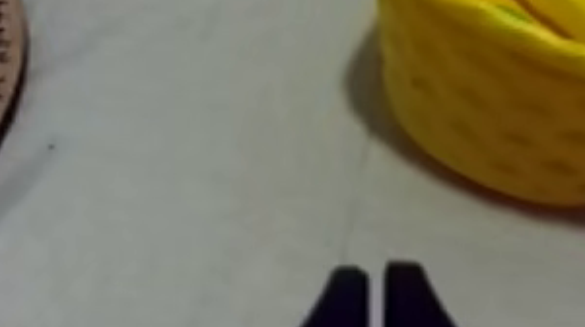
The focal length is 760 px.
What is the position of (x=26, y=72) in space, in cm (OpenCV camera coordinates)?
(-14.1, -4.5, 37.9)

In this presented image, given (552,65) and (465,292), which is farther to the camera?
(465,292)

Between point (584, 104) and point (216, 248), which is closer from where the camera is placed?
point (584, 104)

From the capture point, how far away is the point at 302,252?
32.2cm

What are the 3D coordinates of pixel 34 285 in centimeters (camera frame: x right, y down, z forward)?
(-10.9, 5.1, 30.1)

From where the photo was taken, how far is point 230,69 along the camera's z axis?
39.2cm

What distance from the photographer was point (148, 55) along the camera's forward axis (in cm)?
39.5

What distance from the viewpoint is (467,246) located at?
1.082ft

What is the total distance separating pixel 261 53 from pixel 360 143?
3.09 inches

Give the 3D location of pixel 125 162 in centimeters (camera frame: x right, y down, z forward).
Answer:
(-7.8, 0.0, 34.7)

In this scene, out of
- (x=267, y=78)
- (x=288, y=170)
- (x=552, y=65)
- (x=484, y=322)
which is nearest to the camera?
(x=552, y=65)

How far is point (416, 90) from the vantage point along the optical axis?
1.084 feet

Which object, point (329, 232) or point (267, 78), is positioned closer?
point (329, 232)

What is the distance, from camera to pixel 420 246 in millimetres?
329

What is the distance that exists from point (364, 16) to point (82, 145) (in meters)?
0.18

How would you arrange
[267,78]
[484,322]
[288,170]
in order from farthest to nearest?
[267,78] > [288,170] > [484,322]

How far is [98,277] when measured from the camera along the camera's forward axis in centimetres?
30.6

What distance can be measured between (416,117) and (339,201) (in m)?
0.05

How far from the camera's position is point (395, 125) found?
0.38m

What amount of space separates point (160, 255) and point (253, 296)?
44 mm

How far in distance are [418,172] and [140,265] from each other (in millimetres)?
137

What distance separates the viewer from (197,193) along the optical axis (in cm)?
33.8

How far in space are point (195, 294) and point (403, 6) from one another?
144 mm
